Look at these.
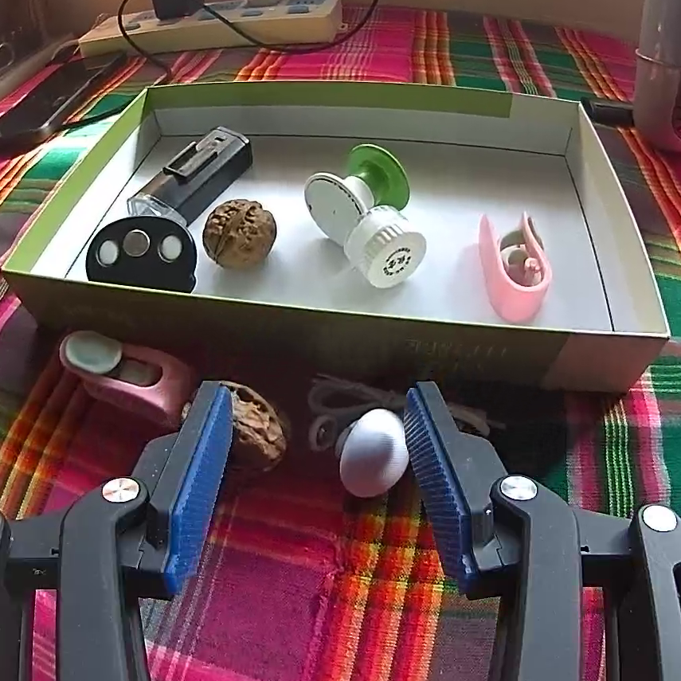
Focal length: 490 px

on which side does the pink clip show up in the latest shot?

Right

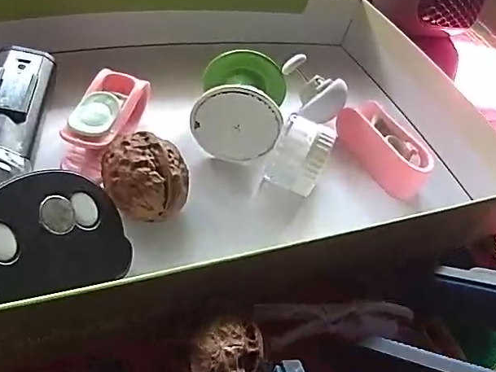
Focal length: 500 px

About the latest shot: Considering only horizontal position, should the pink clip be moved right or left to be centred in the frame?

Right

